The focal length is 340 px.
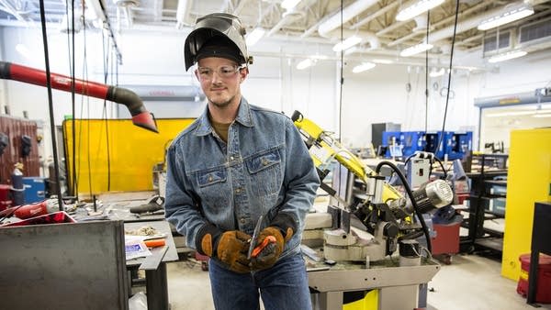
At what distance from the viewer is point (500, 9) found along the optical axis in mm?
6020

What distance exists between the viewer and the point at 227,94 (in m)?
1.16

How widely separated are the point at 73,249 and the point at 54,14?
24.9 feet

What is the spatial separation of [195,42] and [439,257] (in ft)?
12.4

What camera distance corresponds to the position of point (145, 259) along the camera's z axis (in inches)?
55.2

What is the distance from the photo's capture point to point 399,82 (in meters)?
10.2

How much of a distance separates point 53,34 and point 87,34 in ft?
2.09

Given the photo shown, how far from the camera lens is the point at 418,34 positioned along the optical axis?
810 centimetres

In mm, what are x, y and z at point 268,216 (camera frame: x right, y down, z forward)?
(-24, 219, 1189)

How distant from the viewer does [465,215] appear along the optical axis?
5.16 m

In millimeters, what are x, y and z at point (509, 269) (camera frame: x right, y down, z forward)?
(2332, 1141, 3357)

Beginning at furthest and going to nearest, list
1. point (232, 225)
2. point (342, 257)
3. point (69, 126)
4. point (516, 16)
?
point (516, 16)
point (69, 126)
point (342, 257)
point (232, 225)

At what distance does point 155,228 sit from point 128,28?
22.8 feet

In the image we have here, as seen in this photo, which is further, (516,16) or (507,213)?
(516,16)

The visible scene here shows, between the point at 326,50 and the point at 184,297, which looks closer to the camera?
the point at 184,297

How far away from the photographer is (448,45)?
26.2ft

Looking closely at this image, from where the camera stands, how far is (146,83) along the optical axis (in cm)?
784

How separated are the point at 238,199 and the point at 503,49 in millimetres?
8366

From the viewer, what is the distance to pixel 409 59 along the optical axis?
9.82 meters

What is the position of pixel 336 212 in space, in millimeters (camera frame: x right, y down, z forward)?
(388, 364, 2137)

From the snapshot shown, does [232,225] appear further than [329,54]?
No

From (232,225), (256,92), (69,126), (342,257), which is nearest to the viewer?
(232,225)

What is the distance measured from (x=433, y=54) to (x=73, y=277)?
33.3 feet
